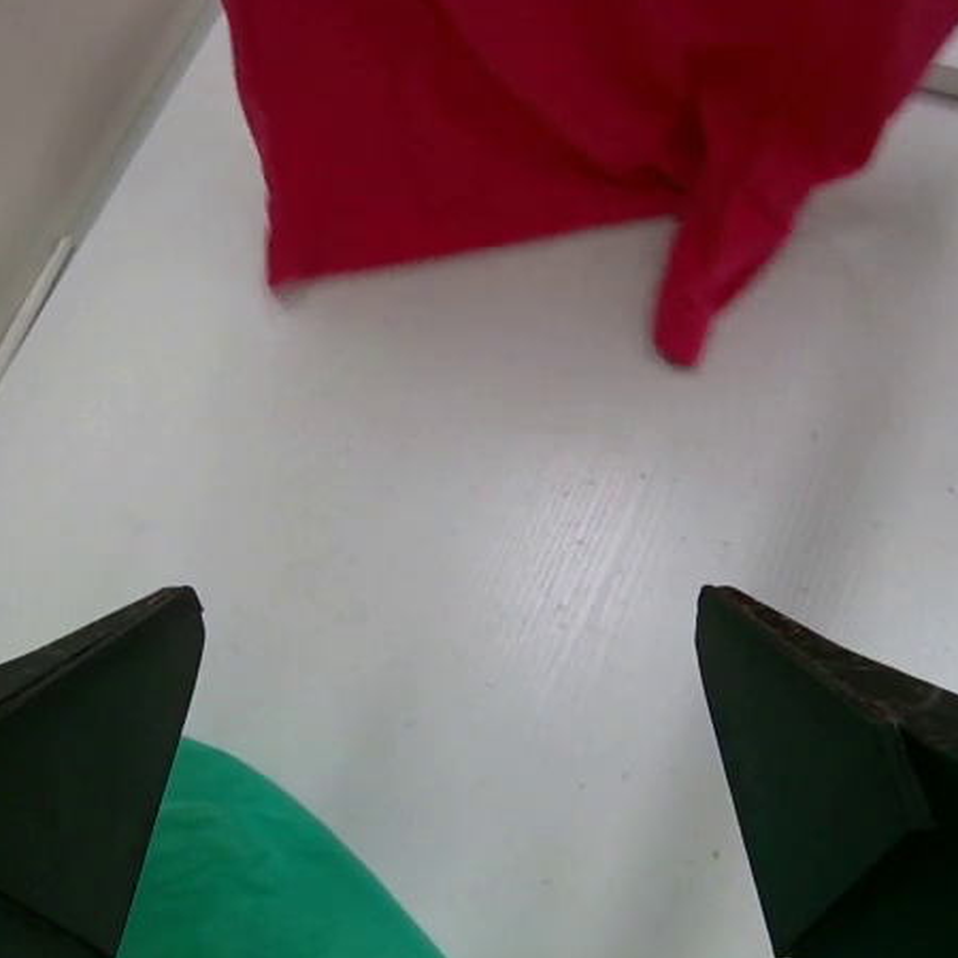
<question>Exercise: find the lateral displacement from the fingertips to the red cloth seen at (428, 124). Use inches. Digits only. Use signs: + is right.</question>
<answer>-0.6</answer>
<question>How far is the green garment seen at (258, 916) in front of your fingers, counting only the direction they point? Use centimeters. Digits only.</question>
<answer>1.3</answer>
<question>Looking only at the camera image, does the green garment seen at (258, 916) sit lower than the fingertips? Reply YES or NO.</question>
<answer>YES</answer>
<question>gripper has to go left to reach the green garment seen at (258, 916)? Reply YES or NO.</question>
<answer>YES</answer>
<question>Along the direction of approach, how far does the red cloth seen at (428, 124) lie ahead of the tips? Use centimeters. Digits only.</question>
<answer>33.6</answer>
